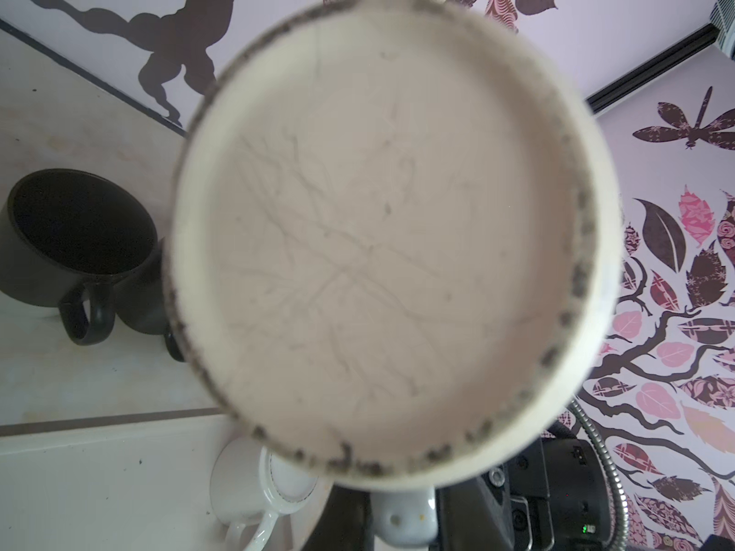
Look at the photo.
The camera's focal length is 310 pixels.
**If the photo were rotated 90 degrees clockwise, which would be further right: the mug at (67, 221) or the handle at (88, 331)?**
The mug.

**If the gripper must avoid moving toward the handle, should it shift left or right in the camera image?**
Right.

